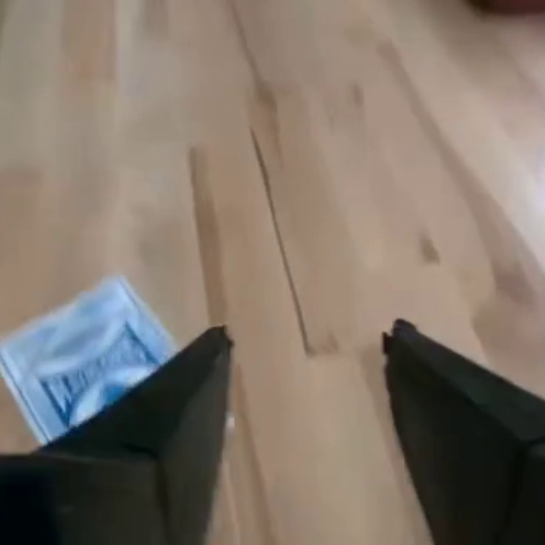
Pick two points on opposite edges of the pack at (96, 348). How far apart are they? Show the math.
Physical size: about 6.6 cm
Edge pixels: (15, 397), (153, 314)
Size in pixels = sqrt((153 - 15)^2 + (397 - 314)^2) = 161 px
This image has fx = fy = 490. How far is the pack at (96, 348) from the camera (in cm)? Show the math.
Depth = focal length * physical size / size in pixels = 490 * 6.6 / 161 = 20.1 cm
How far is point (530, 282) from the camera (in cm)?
26.9
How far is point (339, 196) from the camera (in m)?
0.299
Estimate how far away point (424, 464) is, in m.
0.085
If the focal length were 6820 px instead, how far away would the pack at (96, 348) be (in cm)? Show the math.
Depth = focal length * physical size / size in pixels = 6820 * 6.6 / 161 = 279.6 cm
